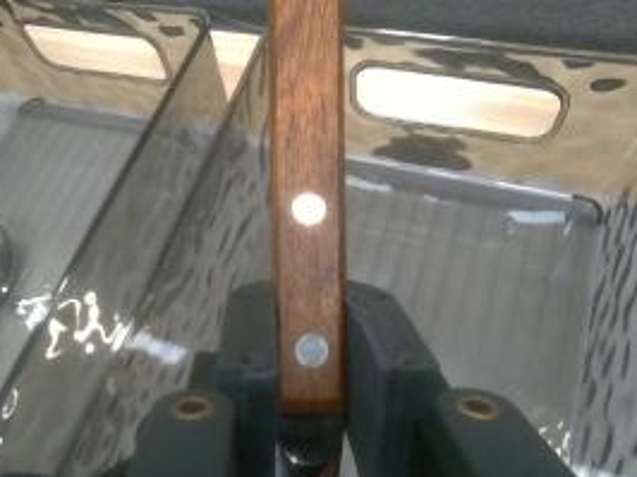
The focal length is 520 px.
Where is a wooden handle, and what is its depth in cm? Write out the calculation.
Position in the image: (305, 29)
Edges: (271, 207), (343, 206)
Apparent span = √((343 - 271)² + (207 - 206)²) = 72 px
Actual span ≈ 1.2 cm
Distance from the camera = focal length · actual span / apparent span = 520 · 1.2 / 72 = 8.7 cm
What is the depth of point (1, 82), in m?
0.318
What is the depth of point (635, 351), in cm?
16.5
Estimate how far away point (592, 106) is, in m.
0.195
